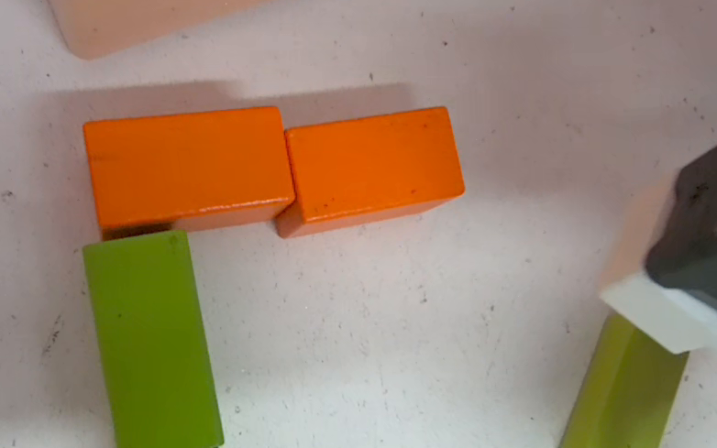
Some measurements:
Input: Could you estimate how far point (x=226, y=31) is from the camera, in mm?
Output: 217 mm
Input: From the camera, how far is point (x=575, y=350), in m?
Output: 0.250 m
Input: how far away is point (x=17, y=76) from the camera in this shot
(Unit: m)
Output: 0.187 m
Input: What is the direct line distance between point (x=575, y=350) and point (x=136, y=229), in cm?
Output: 17.3 cm
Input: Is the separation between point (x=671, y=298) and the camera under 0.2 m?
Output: yes
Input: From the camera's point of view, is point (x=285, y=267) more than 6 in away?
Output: yes
